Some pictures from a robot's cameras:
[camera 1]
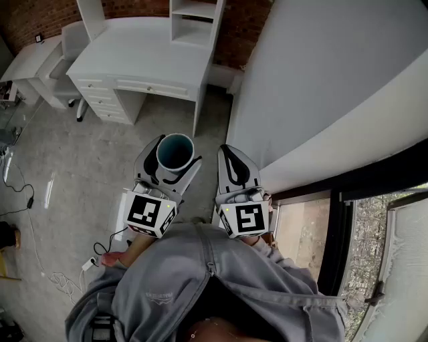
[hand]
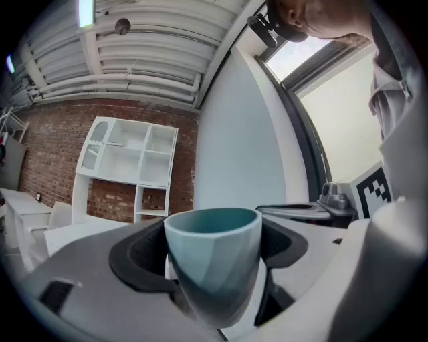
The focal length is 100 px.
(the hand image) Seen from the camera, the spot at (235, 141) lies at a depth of 0.555 m.
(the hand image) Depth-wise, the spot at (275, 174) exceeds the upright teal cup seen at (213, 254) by 0.259 m.
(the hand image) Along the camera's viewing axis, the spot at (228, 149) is 0.615 m out.
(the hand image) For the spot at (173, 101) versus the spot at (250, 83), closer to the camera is the spot at (250, 83).
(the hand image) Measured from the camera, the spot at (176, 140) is 1.316 m away.
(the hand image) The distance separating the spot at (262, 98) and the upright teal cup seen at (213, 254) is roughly 0.550 m.
